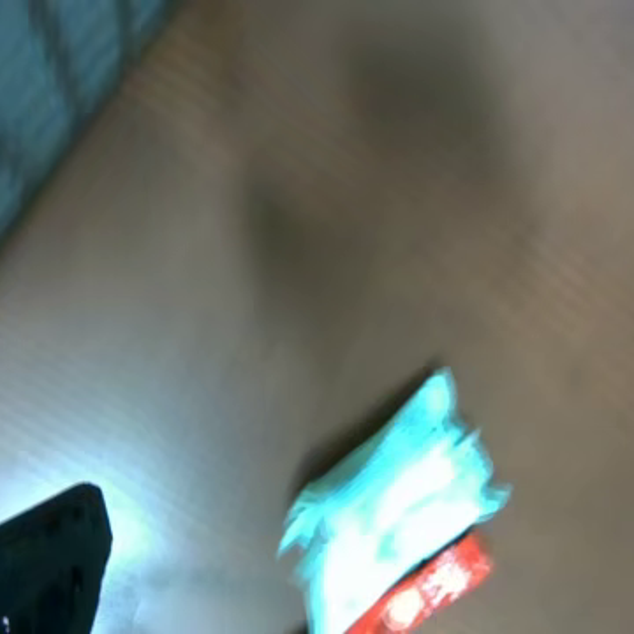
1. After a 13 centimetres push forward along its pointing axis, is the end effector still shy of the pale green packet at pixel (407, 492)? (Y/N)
Y
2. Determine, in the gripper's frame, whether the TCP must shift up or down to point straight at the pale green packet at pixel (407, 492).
In the gripper's frame, the vertical direction toward the pale green packet at pixel (407, 492) is down.
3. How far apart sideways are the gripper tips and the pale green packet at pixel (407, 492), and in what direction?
The left/right displacement of the pale green packet at pixel (407, 492) relative to the tool tip is 0.8 inches right.
